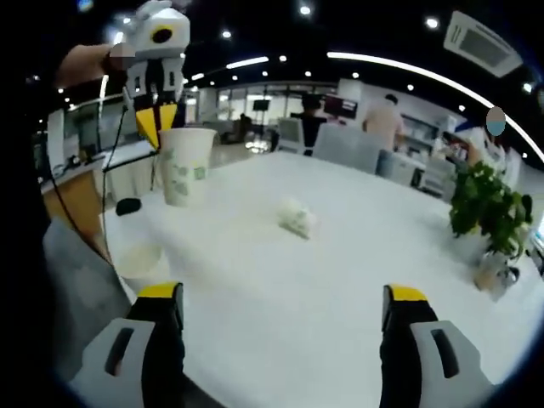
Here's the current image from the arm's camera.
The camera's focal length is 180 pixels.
Length of the straight line joining point column 137, row 116 and the paper cup seen at column 186, row 167 (inches)?
Answer:
3.3
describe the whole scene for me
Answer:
A fisheye view over a white table in an open office, with the camera's own yellow-tipped gripper fingers at the bottom. Another gripper at the upper left is at a patterned paper cup, a small white and green item lies mid-table, and a leafy plant is on the right. People and office furniture are in the background under a dark ceiling with bright lights.
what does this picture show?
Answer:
A white office table seen from a gripper camera, with a second gripper reaching a paper cup on the left and a green plant on the right.
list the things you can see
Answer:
Yellow-tipped grippers, paper cups, a small white and green item, a potted plant, a white table, people, chairs and ceiling lights.
Please tell me the depth of point column 346, row 133 as seen from the camera. Measure in inches.
Answer:
42.2
For this image, determine the depth of the paper cup seen at column 186, row 167. Measure in inches.
Answer:
6.3
